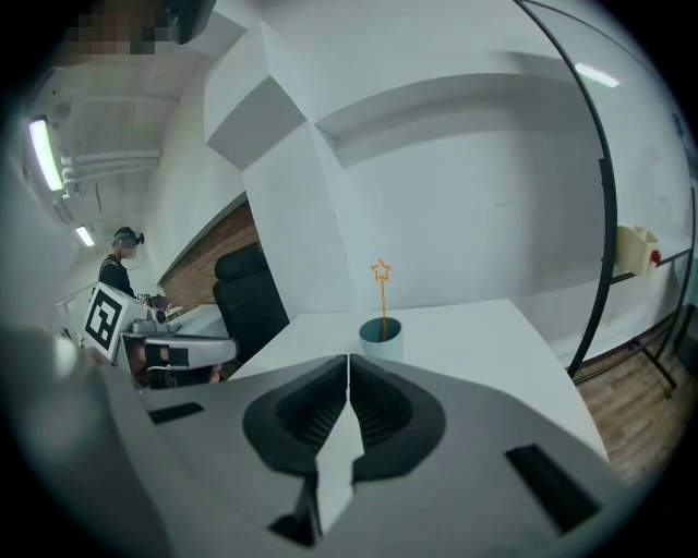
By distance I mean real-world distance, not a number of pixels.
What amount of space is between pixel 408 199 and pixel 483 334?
508 mm

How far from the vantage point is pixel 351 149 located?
1.881 feet

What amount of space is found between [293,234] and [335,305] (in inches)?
12.61

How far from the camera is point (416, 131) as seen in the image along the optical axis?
464mm

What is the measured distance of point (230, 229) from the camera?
1034 millimetres

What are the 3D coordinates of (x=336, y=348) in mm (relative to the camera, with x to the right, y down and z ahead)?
(-31, 202, 445)

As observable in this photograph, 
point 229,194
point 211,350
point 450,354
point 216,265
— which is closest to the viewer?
point 211,350

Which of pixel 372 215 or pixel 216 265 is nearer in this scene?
pixel 372 215

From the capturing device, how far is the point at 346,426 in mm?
226

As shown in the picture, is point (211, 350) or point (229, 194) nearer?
point (211, 350)

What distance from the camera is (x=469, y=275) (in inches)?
22.57

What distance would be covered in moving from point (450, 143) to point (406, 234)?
38.9cm

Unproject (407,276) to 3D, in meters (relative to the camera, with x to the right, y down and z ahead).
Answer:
(0.254, -0.004, 0.676)

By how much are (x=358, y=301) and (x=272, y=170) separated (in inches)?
23.94

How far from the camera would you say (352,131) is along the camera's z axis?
0.542 m

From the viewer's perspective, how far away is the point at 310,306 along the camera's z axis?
2.306 feet

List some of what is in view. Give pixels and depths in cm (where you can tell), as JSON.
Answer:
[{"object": "curved pole", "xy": [610, 207]}, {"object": "cup", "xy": [380, 336], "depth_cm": 32.0}, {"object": "black office chair", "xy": [248, 293], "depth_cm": 87.3}, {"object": "star stick", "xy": [382, 287]}]

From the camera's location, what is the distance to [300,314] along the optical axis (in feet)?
2.345
